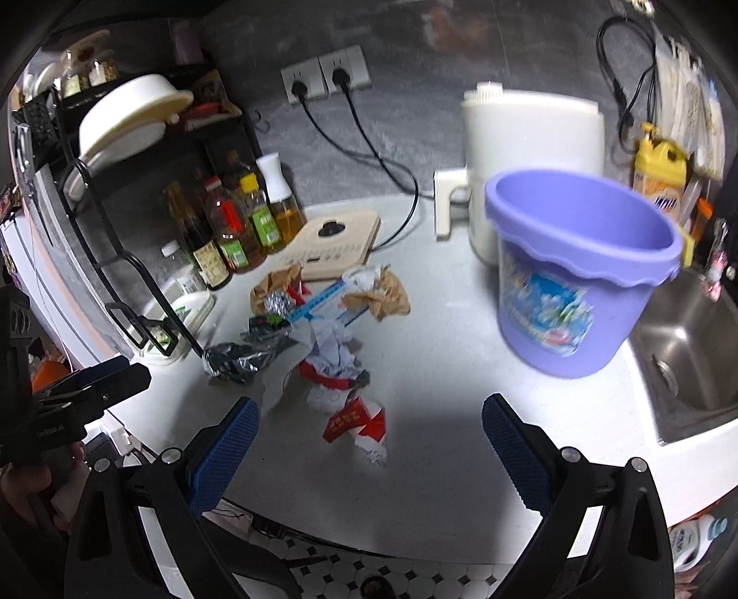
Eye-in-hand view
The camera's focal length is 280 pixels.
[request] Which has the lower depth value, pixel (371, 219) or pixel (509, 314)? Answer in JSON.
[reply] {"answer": "pixel (509, 314)"}
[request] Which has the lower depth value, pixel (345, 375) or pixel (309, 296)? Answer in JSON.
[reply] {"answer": "pixel (345, 375)"}
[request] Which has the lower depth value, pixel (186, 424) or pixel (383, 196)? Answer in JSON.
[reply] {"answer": "pixel (186, 424)"}
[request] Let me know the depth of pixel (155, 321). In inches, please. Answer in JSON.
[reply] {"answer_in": 14.6}
